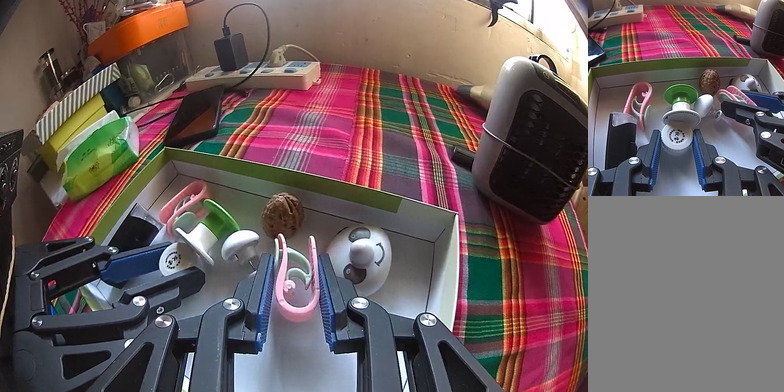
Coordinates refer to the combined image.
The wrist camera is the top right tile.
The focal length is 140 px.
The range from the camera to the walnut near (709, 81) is 0.15m.
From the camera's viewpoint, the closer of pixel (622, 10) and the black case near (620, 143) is the black case near (620, 143).
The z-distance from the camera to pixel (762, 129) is 0.09m.
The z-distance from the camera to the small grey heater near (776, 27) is 0.21m.
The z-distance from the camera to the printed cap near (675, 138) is 0.11m.
